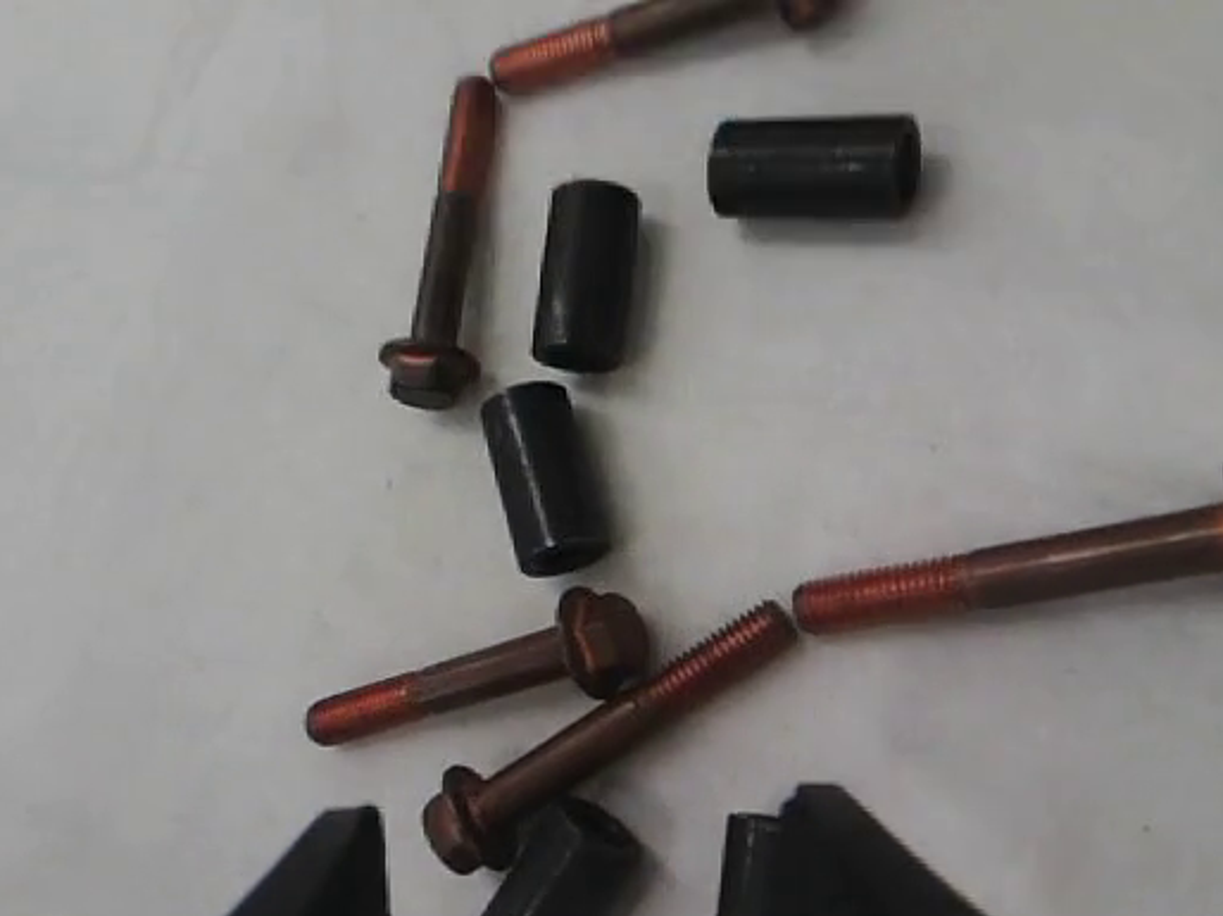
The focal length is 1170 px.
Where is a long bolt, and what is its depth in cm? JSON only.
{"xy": [429, 367], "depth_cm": 21.9}
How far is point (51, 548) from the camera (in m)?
0.272
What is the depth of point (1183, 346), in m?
0.174
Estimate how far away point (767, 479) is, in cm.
19.8
